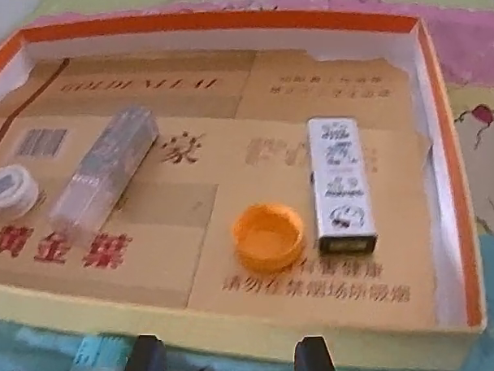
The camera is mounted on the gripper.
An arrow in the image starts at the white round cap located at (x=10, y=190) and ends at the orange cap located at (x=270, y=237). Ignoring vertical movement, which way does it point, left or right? right
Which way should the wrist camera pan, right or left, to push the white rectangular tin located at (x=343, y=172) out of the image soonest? left
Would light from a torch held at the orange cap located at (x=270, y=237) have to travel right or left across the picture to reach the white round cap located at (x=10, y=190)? left
